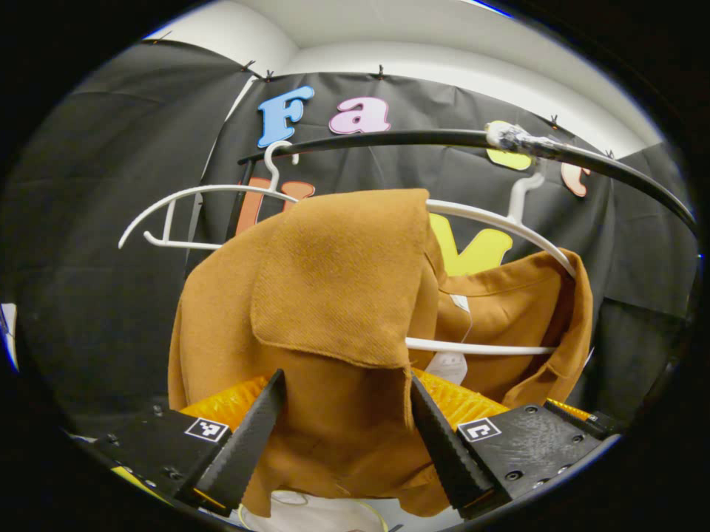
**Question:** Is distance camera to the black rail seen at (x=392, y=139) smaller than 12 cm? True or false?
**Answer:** false

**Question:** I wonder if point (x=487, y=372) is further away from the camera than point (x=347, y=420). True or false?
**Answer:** true

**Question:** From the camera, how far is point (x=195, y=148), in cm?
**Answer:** 67.8 cm

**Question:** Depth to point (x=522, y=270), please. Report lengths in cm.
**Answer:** 14.9 cm

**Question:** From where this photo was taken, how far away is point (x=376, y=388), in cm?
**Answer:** 9.8 cm

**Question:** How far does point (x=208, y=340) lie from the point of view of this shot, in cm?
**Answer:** 10.0 cm

